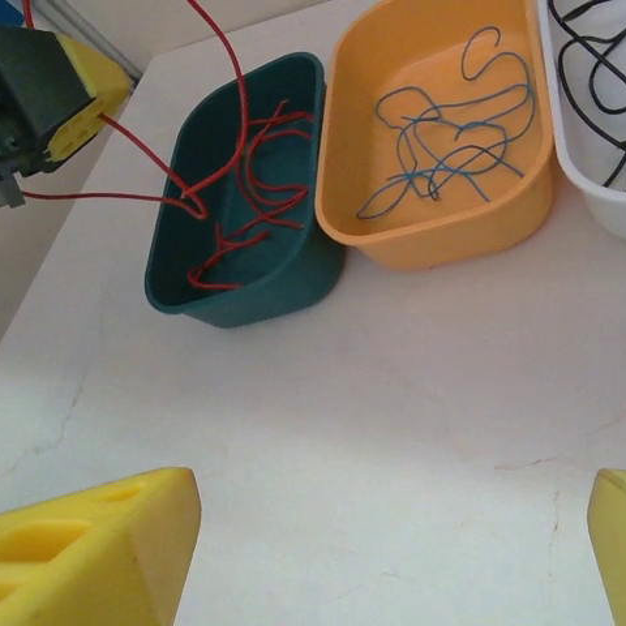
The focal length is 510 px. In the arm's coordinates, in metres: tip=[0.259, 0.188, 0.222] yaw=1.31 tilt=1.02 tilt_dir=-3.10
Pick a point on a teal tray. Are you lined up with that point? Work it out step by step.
Teal tray: pixel (253, 294)
Where the gripper would land, going straight down: (570, 553)
Offset right in the image ≈ -0.183 m
Offset up in the image ≈ 0.165 m
Image right, in the arm's axes = (cos(yaw), sin(yaw)) = (cos(1.31), sin(1.31)) = (0.258, 0.966)
Image up, in the arm's axes = (-sin(yaw), cos(yaw)) = (-0.966, 0.258)
Move = offset right · image right + offset up · image up = -0.183 · (0.258, 0.966) + 0.165 · (-0.966, 0.258) = (-0.207, -0.134) m
Goal = tip + move = (0.259, 0.188) + (-0.207, -0.134) = (0.052, 0.054) m
Length of the move = √((-0.207)² + (-0.134)²) = 0.247 m
Lined up (within 0.02 m)? 0.247 ≥ 0.02, so no
